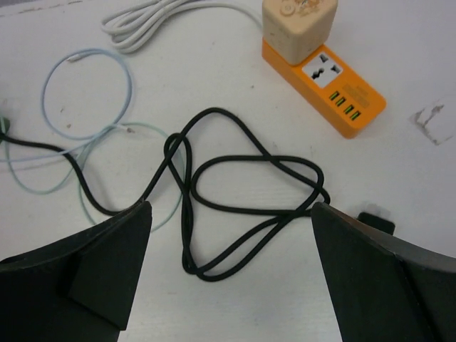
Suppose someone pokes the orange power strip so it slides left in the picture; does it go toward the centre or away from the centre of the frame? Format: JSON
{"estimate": "toward the centre"}
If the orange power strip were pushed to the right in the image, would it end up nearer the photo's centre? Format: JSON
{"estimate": "no"}
